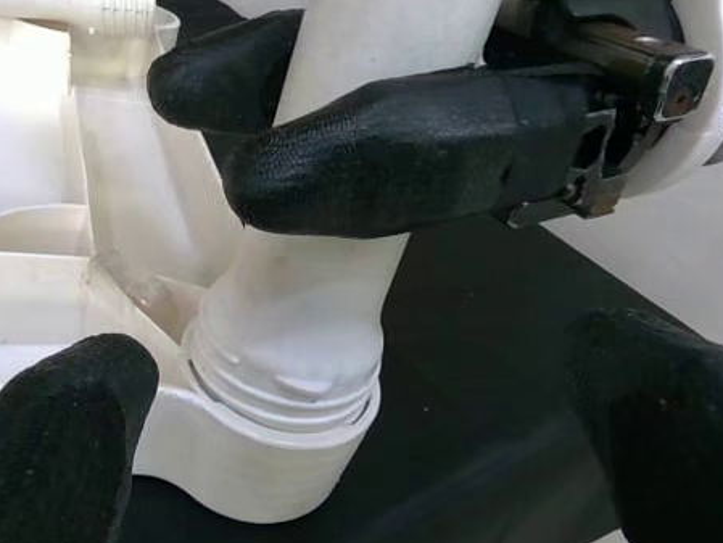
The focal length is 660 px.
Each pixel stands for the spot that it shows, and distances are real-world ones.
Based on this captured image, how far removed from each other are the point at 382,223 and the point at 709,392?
0.170ft

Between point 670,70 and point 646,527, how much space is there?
0.274 ft

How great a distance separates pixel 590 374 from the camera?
9.5 cm

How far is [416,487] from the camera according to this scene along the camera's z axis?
0.844 feet

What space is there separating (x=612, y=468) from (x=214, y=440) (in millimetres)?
140

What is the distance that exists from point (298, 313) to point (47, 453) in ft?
0.39

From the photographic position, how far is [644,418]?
0.08 metres

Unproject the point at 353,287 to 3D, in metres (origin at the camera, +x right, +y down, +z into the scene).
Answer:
(-0.002, 0.004, 0.180)

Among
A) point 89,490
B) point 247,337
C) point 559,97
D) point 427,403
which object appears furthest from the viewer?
point 427,403

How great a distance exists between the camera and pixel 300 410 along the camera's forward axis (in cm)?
19.8

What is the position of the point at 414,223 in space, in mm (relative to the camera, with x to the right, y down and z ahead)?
(9, -8, 110)

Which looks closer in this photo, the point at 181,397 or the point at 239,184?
the point at 239,184

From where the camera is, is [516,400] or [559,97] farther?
[516,400]

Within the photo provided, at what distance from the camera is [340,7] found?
5.07 inches

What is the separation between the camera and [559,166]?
0.417 ft

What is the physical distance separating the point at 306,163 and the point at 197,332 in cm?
12.3

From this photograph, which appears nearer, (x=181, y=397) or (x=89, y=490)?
(x=89, y=490)

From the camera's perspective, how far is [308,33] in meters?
0.14

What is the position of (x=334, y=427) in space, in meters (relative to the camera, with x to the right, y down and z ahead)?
(-0.009, 0.050, 0.209)

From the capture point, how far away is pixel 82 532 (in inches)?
2.67

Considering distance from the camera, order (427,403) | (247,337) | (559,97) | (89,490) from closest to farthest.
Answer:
(89,490) < (559,97) < (247,337) < (427,403)

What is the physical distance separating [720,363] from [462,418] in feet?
0.76

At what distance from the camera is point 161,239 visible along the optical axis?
30.6 centimetres
